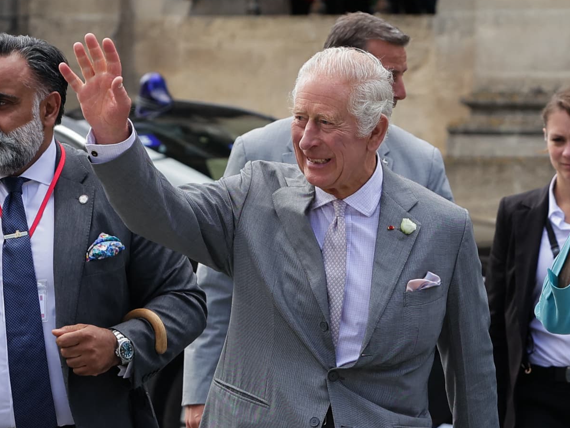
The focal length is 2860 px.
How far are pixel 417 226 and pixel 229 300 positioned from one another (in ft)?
7.77

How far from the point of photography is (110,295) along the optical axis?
854 centimetres

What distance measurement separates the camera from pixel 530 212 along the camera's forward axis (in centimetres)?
1099

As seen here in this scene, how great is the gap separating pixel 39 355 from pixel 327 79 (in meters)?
1.30

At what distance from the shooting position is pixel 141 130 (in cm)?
1533

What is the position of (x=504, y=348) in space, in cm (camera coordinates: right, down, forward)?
(84, 51, 1091)

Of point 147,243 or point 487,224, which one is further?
point 487,224

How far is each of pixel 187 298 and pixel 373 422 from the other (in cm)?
150

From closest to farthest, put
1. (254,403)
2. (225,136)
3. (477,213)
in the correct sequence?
(254,403), (225,136), (477,213)

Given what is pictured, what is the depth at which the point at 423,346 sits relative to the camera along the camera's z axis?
7.75 m

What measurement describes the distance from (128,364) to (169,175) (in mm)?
5894

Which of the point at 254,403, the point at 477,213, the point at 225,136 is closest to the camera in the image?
the point at 254,403

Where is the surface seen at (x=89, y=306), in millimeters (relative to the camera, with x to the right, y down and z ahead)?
(-574, 273, 8409)

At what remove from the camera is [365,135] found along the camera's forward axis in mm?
7705

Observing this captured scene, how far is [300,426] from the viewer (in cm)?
747

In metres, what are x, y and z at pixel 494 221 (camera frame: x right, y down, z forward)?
(1.30, 0.04, 17.77)

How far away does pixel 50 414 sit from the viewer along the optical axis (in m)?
8.28

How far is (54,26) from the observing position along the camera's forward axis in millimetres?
26294

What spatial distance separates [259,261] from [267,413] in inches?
16.3

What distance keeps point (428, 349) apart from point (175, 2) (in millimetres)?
18547

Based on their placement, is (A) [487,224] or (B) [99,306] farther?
(A) [487,224]

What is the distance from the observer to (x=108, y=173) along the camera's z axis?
694cm

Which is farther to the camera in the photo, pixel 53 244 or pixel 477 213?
pixel 477 213
